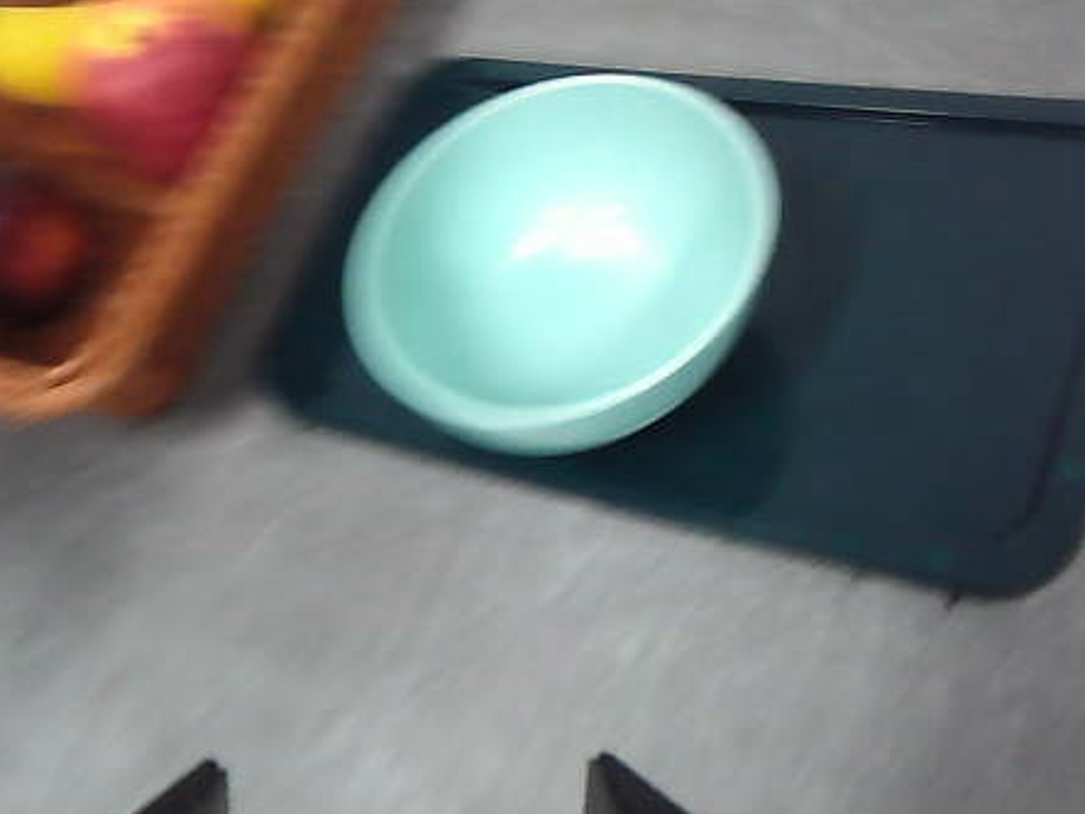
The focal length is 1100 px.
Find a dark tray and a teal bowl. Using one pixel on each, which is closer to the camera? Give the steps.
Dark tray: pixel (910, 411), depth ≈ 32.0 cm
Teal bowl: pixel (558, 265), depth ≈ 37.6 cm
Compare the depths: 32.0 < 37.6
Closer to the camera: dark tray
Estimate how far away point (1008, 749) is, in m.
0.279
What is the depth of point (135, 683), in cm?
37.5
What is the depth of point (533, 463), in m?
0.355
